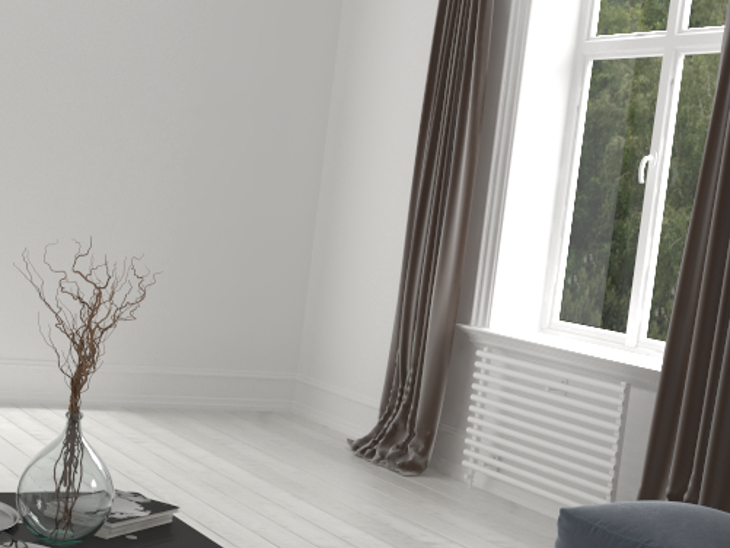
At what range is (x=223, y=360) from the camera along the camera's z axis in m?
6.77

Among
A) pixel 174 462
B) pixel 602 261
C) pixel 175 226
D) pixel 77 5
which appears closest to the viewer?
pixel 174 462

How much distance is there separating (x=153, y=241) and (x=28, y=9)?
4.24 ft

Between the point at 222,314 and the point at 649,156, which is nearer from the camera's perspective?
the point at 649,156

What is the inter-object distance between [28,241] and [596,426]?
111 inches

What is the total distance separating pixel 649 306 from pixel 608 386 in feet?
2.09

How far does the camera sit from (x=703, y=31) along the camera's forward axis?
5241mm

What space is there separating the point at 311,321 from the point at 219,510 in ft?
8.03

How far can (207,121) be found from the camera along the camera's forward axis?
21.6ft

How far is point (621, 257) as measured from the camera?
18.2 feet

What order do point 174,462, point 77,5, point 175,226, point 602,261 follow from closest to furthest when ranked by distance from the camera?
point 174,462 < point 602,261 < point 77,5 < point 175,226

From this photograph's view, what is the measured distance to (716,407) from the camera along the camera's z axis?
435 cm

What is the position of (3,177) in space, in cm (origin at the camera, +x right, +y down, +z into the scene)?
(-171, -46, 603)

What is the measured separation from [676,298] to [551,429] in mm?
964

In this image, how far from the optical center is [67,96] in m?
6.16

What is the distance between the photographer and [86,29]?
20.3 ft

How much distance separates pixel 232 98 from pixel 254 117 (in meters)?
0.16

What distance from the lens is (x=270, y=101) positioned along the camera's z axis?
6.76 metres

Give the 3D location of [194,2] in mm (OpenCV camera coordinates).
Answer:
(-861, -1372, 6468)

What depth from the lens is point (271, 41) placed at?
6726mm

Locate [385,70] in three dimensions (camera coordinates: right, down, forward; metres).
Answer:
(0.10, -1.03, 6.53)

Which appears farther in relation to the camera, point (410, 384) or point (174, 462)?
point (410, 384)

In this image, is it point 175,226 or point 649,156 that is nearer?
point 649,156
